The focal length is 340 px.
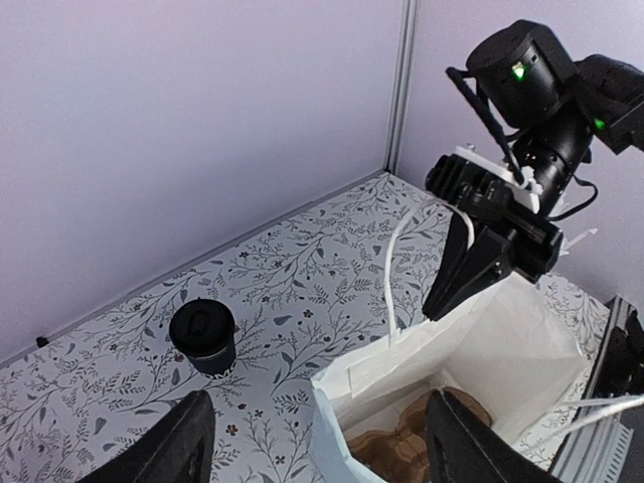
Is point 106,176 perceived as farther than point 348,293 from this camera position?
No

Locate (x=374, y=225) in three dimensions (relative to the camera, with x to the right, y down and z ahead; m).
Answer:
(0.125, -0.025, 0.767)

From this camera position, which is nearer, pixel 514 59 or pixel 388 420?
pixel 514 59

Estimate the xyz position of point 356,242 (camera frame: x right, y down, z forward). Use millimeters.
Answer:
(79, 11, 723)

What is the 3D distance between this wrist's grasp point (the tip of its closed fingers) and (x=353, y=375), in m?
0.181

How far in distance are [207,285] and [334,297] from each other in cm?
23.7

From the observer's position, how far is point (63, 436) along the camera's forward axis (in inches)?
14.17

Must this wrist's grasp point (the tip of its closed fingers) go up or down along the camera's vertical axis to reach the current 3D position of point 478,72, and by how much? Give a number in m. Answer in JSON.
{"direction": "up", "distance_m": 0.166}

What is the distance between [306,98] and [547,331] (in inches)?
23.84

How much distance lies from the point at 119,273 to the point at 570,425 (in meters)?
0.839

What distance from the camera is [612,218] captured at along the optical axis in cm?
55.8

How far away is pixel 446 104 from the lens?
783 millimetres

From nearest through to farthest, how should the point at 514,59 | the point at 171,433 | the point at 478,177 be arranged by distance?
the point at 171,433, the point at 478,177, the point at 514,59

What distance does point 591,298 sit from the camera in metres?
0.599

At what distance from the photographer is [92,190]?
18.35 inches

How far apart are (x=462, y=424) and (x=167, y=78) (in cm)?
56.1

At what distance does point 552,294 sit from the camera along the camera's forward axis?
2.009ft

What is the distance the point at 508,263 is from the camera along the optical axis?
0.219 m

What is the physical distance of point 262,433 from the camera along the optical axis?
414mm

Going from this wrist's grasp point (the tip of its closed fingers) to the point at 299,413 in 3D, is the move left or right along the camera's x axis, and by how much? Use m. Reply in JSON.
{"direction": "left", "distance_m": 0.028}

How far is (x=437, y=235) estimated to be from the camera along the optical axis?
0.747 metres

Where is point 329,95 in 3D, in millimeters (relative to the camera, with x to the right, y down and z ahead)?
(23, -312, 712)

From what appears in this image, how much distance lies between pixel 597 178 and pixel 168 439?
0.813 metres

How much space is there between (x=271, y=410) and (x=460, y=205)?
0.407 meters

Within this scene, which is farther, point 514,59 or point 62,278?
point 62,278

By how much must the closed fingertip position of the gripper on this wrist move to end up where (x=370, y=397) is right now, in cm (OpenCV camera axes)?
(5.8, 13.0, 26.2)

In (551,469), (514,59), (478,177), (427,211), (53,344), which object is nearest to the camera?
(478,177)
